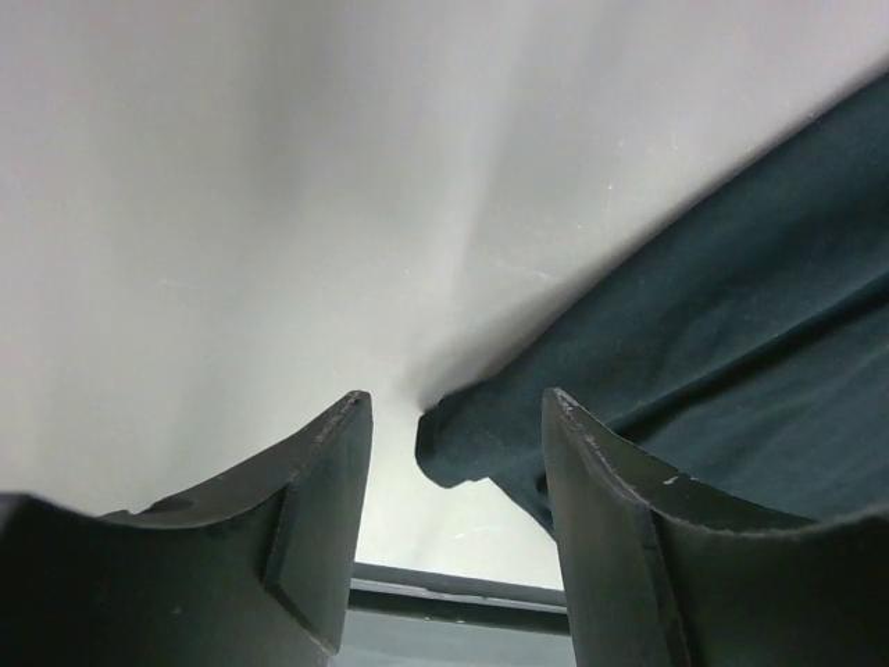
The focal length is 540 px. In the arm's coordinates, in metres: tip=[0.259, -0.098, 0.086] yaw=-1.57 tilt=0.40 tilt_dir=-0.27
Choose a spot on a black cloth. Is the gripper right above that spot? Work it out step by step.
Black cloth: pixel (729, 348)
Where the gripper would land: (436, 295)
Error right in the image: about 0.112 m
Error up in the image: about -0.017 m
Image right, in the arm's axes = (cos(yaw), sin(yaw)) = (cos(-1.57), sin(-1.57)) = (0.001, -1.000)
Image up, in the arm's axes = (-sin(yaw), cos(yaw)) = (1.000, 0.001)
Move = error right * image right + error up * image up = 0.112 * (0.001, -1.000) + (-0.017) * (1.000, 0.001) = (-0.017, -0.112) m
Goal = tip + move = (0.259, -0.098) + (-0.017, -0.112) = (0.242, -0.210) m
Distance to move = sqrt((-0.017)^2 + (-0.112)^2) = 0.113 m
Lined up (within 0.02 m)? 0.113 >= 0.02, so no
